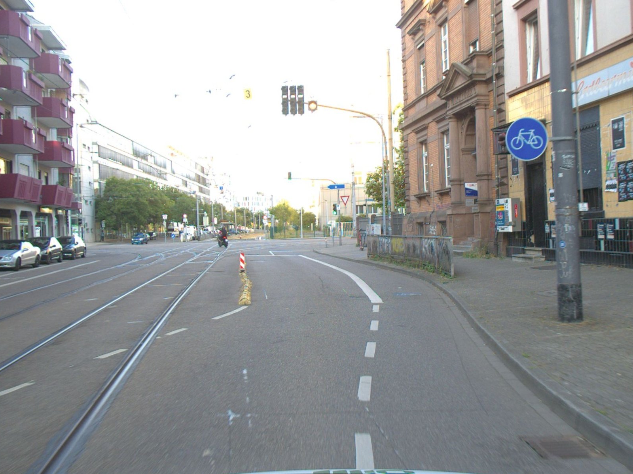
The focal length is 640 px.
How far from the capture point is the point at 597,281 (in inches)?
515

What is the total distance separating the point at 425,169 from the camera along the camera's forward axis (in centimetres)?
3029

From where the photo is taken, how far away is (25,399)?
20.1 ft

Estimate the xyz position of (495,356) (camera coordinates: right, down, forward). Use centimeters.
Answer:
(226, 144, 802)

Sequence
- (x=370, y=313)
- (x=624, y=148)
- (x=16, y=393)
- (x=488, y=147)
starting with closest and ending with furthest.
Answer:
(x=16, y=393), (x=370, y=313), (x=624, y=148), (x=488, y=147)

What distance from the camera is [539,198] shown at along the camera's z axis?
1959 cm

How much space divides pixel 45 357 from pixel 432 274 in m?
12.8

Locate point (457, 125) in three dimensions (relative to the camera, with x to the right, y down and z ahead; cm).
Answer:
(555, -416, 2491)

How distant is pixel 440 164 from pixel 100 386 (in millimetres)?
22671

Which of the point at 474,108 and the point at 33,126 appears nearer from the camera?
the point at 474,108

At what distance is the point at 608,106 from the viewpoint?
15.5m

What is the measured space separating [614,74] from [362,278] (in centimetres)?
879

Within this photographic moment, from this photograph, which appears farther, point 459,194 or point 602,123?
point 459,194

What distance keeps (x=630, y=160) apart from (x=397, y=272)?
933 centimetres

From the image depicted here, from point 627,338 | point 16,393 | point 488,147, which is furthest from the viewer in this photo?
point 488,147

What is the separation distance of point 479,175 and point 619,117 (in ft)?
24.3

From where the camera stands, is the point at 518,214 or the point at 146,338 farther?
the point at 518,214

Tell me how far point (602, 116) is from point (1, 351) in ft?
46.1

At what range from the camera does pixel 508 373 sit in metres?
7.12

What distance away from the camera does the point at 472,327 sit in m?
10.1

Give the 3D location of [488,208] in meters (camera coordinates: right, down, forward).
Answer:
(5.98, -0.94, 22.08)

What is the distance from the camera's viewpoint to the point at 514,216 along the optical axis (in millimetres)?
19949

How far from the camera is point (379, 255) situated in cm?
2717
